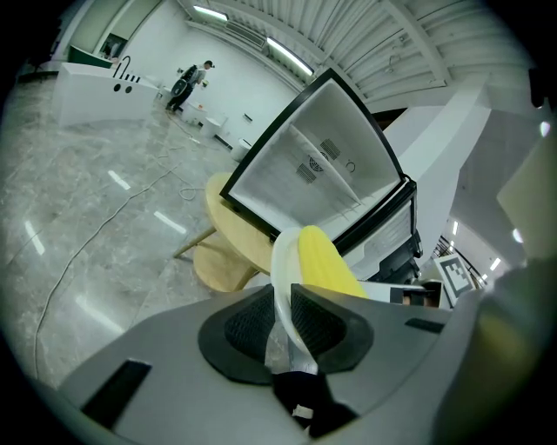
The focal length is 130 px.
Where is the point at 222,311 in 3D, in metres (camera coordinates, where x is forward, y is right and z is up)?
(0.061, -0.032, -0.050)

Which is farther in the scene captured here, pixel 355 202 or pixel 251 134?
pixel 251 134

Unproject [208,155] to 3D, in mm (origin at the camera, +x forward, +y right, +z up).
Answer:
(2166, -1350, 1262)

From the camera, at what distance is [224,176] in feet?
1.730

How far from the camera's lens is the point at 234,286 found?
68.5 centimetres

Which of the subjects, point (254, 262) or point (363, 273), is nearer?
point (254, 262)

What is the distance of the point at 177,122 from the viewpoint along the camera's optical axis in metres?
2.097

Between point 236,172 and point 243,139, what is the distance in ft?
12.053

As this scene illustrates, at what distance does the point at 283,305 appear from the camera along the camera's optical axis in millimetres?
108

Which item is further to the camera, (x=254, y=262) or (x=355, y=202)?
(x=355, y=202)

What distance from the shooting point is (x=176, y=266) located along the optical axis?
74.2cm

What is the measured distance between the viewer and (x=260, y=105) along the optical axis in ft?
9.226

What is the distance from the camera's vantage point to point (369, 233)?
39.1 cm

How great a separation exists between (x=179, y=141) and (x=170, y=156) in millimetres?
681

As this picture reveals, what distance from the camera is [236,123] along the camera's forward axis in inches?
117.66

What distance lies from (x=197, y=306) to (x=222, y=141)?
4.179 meters

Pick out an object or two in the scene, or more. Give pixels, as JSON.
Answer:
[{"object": "thin white plate", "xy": [282, 262]}]
